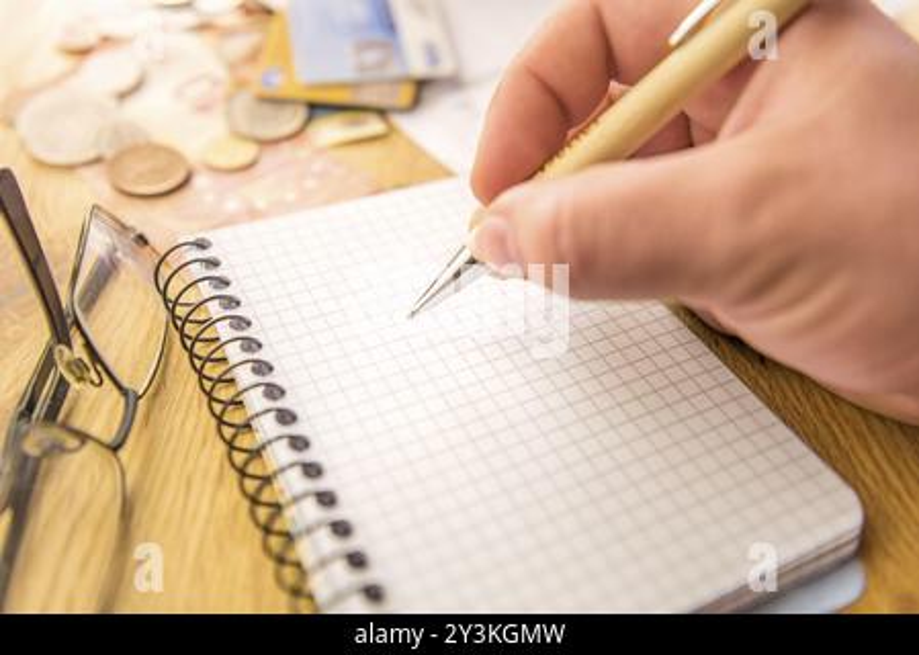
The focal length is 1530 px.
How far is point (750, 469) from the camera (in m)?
0.305
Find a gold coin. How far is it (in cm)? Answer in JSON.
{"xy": [148, 170], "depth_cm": 38.8}
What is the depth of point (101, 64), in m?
0.427
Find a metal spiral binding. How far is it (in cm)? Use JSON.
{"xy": [236, 422], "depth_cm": 31.9}
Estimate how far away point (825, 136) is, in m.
0.286
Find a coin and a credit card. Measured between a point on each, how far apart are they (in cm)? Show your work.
Coin: at (64, 125), depth: about 40.0 cm
Credit card: at (320, 93), depth: about 41.5 cm
Gap in the image plane: about 6.6 cm
Depth gap = 41.5 - 40.0 = 1.5 cm
Distance = sqrt(gap in the image plane^2 + depth gap^2) = sqrt(6.6^2 + 1.5^2) = 6.8 cm
